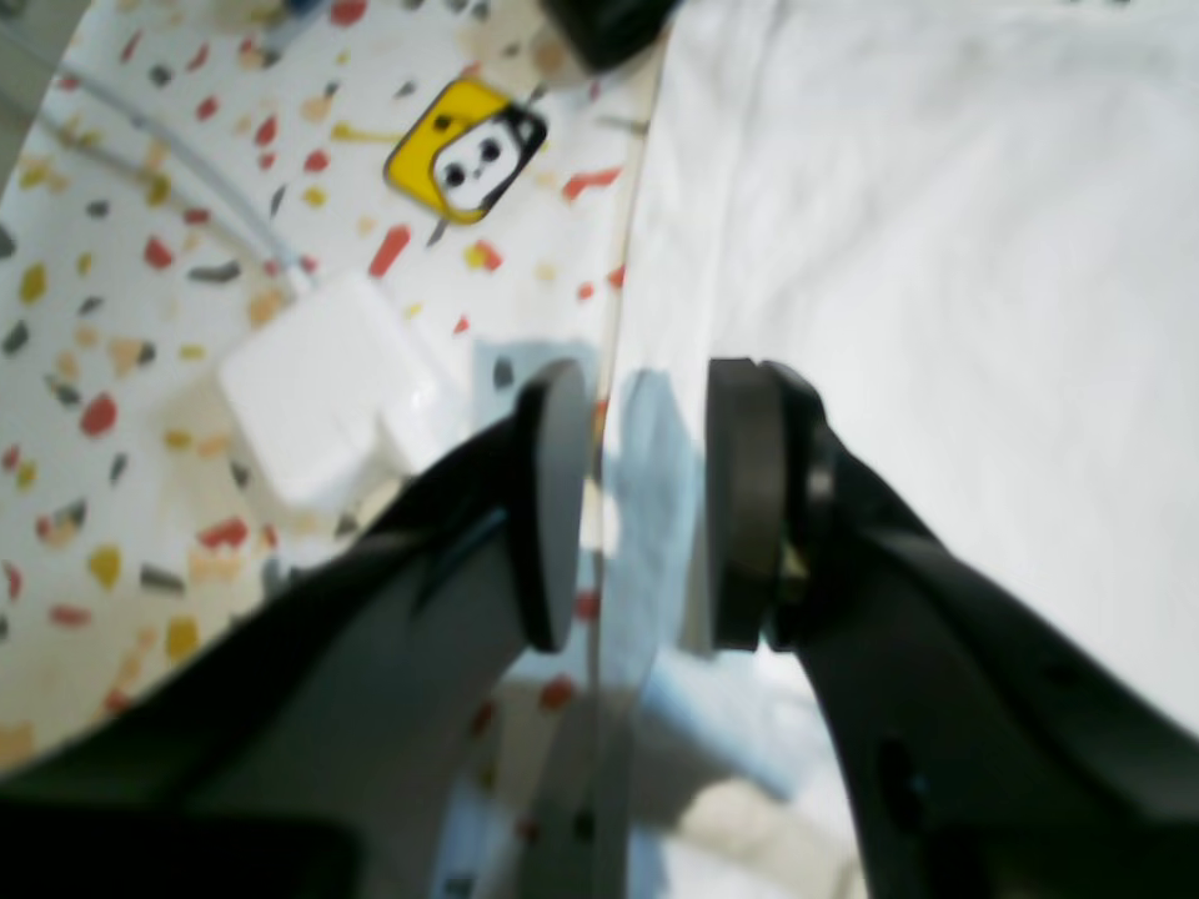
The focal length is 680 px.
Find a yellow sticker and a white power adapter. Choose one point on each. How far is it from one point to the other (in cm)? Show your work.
Yellow sticker: pixel (466, 150), depth ≈ 23.4 cm
White power adapter: pixel (332, 387), depth ≈ 18.8 cm
Difference across the image ≈ 9.0 cm
Depth difference = 23.4 - 18.8 = 4.6 cm
Distance = sqrt(difference across the image^2 + depth difference^2) = sqrt(9.0^2 + 4.6^2) = 10.1 cm
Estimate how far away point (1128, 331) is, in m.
0.196
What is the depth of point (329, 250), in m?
0.232
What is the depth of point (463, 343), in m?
0.220
